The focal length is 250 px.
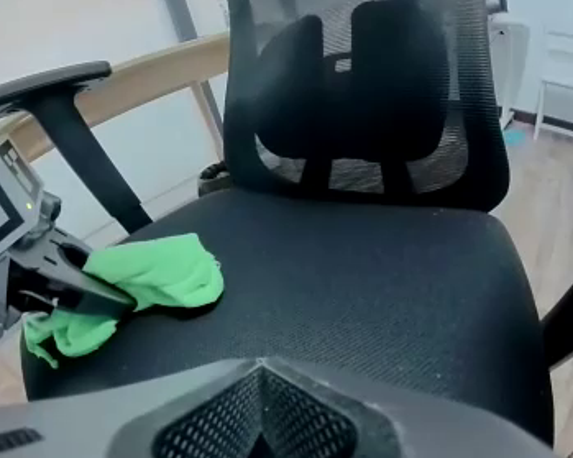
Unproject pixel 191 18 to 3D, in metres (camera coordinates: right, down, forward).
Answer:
(-0.568, -1.343, 1.248)

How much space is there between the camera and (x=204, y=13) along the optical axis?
1.30m

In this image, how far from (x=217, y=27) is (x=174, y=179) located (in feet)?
3.58

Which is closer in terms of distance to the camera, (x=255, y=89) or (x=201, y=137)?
(x=255, y=89)

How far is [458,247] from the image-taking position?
0.704 ft

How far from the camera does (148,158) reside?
4.693 ft

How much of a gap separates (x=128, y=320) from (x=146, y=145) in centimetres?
152.6

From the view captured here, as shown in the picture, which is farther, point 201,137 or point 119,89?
point 201,137

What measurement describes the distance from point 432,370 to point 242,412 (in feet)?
0.35

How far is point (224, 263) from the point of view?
0.27 meters

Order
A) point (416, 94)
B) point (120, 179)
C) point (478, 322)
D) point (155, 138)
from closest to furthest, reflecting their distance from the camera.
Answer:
1. point (478, 322)
2. point (416, 94)
3. point (120, 179)
4. point (155, 138)

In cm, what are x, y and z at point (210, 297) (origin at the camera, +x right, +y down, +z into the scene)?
(-6.6, 6.1, 20.7)

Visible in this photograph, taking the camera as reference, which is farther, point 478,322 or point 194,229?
point 194,229

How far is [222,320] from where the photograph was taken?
0.635 feet

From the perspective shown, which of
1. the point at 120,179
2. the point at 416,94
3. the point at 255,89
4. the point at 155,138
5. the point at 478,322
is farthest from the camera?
the point at 155,138

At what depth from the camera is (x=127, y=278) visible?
195 millimetres

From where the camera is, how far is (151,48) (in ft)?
3.98

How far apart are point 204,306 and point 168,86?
1.986 ft

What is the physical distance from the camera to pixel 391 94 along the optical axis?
318mm

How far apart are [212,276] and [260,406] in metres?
0.14

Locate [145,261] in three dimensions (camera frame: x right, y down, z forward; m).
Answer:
(-0.126, 0.029, 0.201)

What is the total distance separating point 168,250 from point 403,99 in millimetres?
349

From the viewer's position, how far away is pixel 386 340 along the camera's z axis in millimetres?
147
